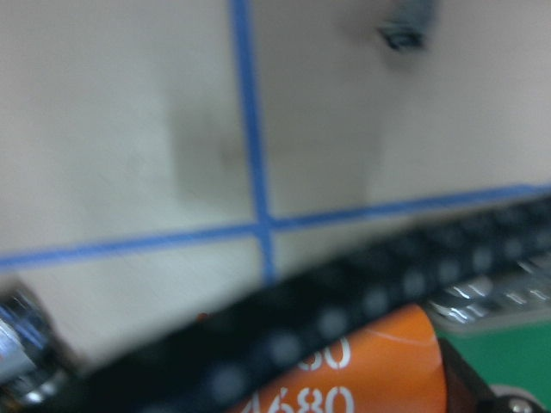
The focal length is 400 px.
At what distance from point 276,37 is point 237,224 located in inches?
4.37

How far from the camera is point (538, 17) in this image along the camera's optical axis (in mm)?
227

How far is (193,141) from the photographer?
0.752 ft

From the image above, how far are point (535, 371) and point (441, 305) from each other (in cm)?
7.7

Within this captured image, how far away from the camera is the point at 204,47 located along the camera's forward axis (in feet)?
0.698

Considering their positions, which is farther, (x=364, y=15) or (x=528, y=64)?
(x=528, y=64)

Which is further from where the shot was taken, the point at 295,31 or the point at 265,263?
the point at 265,263

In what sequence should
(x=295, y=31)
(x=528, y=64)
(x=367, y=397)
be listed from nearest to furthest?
(x=367, y=397) < (x=295, y=31) < (x=528, y=64)

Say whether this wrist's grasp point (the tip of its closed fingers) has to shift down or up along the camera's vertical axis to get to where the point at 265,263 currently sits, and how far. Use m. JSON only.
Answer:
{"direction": "up", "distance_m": 0.021}

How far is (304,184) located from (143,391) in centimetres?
14.6

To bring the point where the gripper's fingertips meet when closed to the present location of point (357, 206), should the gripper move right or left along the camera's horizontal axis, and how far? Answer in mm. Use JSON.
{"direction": "right", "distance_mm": 39}

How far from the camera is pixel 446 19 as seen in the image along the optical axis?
8.72 inches

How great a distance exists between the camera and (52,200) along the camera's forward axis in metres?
0.232

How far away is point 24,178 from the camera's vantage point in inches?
8.88

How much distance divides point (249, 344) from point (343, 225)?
130 millimetres

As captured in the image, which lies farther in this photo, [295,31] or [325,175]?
[325,175]

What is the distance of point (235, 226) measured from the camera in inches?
9.87

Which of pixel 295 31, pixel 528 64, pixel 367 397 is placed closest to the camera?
pixel 367 397

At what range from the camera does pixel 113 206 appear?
23.7 centimetres

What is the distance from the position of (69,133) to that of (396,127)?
0.188m

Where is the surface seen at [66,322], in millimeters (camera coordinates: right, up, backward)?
(-138, -75, -261)

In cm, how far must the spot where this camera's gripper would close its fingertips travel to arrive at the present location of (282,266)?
10.6

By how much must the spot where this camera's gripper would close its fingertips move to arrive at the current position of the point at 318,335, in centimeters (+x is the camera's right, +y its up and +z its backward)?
(0.3, 0.8, 0.5)

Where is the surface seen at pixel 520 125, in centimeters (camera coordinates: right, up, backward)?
(15.2, 5.2, -24.9)

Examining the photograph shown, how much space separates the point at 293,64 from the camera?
0.724ft

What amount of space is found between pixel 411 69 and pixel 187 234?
0.165 metres

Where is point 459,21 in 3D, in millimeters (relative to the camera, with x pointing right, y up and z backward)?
(101, 105, -223)
